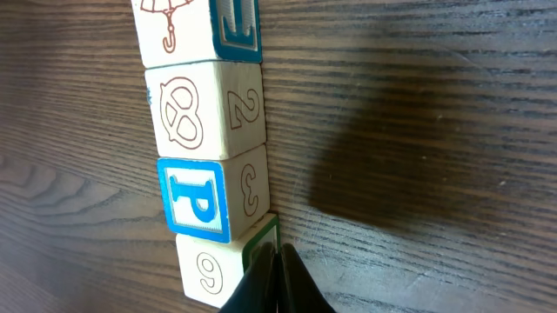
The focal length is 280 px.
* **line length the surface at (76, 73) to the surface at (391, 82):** 165 mm.
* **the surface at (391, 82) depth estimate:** 90 mm.
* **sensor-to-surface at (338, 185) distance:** 106 mm.
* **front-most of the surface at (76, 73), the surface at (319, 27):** The surface at (319, 27).
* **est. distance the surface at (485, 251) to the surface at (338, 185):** 51 mm.
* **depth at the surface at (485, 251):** 90 mm.
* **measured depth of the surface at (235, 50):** 92 mm.
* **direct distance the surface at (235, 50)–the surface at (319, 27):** 30 mm.
